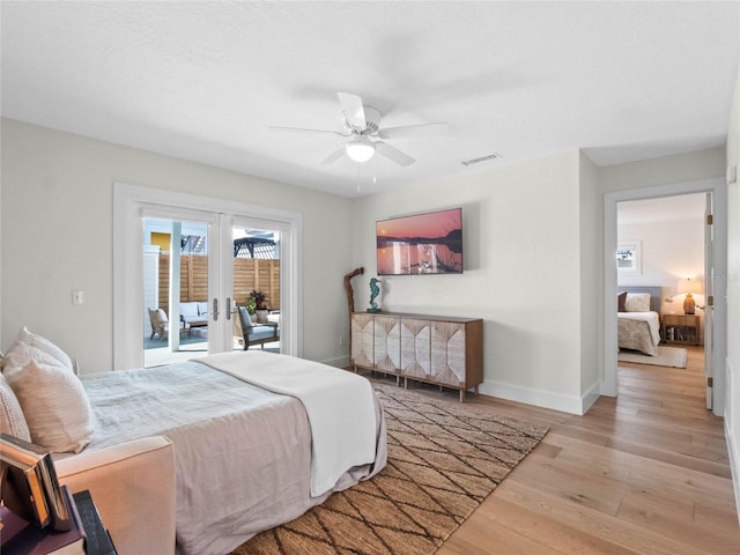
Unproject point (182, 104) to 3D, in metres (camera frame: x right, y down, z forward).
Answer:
(-1.30, -1.20, 2.53)

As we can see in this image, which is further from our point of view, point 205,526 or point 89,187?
point 89,187

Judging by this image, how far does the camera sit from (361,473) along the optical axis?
2.27m

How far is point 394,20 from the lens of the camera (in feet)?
5.61

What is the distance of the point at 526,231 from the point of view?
12.2ft

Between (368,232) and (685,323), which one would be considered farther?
(685,323)

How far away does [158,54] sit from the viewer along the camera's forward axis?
77.7 inches

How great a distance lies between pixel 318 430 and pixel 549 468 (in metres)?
1.59

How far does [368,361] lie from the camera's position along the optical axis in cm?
459

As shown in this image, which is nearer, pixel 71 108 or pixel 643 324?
pixel 71 108

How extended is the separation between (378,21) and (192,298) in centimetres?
318

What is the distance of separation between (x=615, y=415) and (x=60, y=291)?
491cm

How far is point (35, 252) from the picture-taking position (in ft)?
9.31

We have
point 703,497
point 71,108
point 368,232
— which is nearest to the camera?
point 703,497

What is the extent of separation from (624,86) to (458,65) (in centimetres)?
111

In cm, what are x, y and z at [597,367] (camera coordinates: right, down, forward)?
(241, 95, 387)

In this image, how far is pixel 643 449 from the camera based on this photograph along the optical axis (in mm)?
2680

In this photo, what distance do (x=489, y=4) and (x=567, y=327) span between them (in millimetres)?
2825

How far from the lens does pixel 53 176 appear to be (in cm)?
294

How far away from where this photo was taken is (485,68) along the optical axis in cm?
211

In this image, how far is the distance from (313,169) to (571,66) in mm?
2631

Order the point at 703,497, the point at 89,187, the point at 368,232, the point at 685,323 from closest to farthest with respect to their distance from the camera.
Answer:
the point at 703,497 < the point at 89,187 < the point at 368,232 < the point at 685,323

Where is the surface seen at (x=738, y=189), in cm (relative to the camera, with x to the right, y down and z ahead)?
(210, -51, 208)
